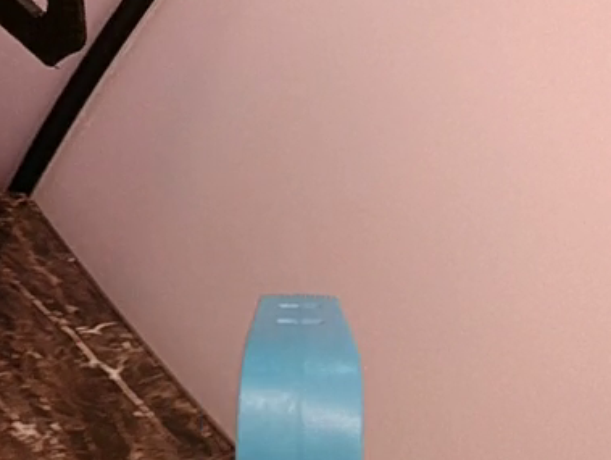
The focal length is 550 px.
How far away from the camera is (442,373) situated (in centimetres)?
56.2

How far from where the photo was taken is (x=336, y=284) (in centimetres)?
61.4

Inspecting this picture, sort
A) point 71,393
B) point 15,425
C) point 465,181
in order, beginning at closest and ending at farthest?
point 15,425 < point 71,393 < point 465,181

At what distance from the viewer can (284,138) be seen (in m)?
0.653

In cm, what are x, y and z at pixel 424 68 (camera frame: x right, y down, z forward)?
(13.5, -18.1, 59.7)

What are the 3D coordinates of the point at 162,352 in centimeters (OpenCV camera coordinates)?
(-18.6, 15.9, 69.0)

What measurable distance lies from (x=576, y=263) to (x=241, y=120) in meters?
0.427

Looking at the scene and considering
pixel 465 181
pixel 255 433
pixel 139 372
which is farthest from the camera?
pixel 139 372

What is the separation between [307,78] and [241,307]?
0.938 feet

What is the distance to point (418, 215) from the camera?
1.925 ft

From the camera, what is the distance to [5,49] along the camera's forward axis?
646mm

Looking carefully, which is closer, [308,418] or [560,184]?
[308,418]

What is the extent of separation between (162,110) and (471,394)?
0.531 m

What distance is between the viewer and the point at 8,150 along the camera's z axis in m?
0.758

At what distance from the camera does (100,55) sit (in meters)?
0.762

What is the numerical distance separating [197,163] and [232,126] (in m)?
0.067

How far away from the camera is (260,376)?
72 mm

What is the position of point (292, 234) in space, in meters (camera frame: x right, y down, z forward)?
(-0.015, 0.006, 0.639)

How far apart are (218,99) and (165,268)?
229 millimetres

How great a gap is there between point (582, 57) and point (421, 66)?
18.3cm

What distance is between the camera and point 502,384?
0.537 metres

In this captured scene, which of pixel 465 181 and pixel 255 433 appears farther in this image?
pixel 465 181

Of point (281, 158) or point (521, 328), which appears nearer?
point (521, 328)
